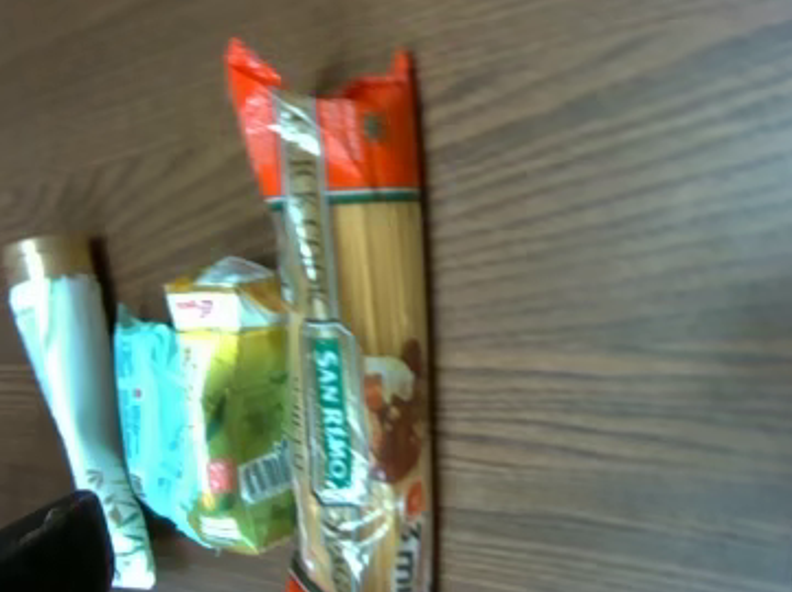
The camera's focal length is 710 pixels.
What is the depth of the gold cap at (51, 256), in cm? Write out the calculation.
True size: about 4.7 cm
Edges: (4, 264), (88, 251)
Apparent size = sqrt((88 - 4)^2 + (264 - 251)^2) = 85 px
Distance = focal length * true size / apparent size = 710 * 4.7 / 85 = 39.3 cm
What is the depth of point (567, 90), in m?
0.292
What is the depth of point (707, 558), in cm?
27.4
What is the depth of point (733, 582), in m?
0.270
